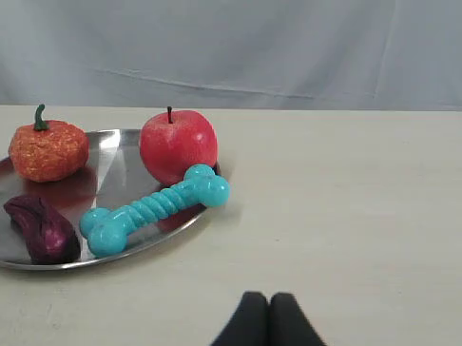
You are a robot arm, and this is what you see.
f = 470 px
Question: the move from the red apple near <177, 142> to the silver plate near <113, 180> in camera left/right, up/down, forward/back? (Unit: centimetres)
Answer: 7.8 cm to the left; 3.5 cm down; 4.9 cm forward

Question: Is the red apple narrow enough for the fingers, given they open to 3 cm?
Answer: no

